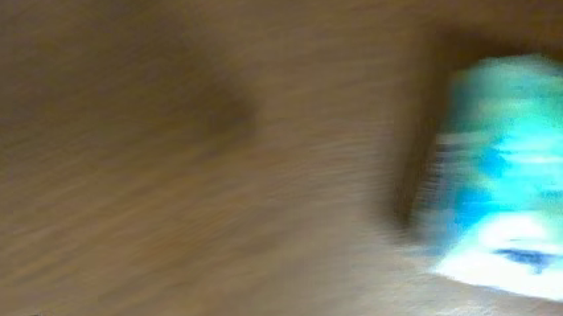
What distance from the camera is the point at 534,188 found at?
0.516 feet

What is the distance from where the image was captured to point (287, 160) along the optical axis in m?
0.164

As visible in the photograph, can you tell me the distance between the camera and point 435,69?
0.166 m

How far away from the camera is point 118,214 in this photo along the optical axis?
0.159 meters

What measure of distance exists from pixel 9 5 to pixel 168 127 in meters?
0.069

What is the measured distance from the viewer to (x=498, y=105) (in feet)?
0.513

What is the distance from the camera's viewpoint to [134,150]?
0.517ft

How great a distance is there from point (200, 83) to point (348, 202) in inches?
2.83

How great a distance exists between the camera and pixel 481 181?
0.158 meters

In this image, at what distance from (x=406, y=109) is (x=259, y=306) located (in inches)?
3.76

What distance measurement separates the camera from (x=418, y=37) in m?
0.165

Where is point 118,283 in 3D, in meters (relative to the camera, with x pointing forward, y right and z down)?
(0.161, -0.063, 0.049)

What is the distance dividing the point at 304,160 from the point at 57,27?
101mm

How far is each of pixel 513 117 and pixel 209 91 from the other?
10.9 cm

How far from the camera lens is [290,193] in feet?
0.541

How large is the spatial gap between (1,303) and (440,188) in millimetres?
176

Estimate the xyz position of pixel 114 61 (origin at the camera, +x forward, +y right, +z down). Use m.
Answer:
(0.154, -0.060, -0.035)

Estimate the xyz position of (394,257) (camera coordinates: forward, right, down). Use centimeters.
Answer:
(17.1, 4.5, 4.0)
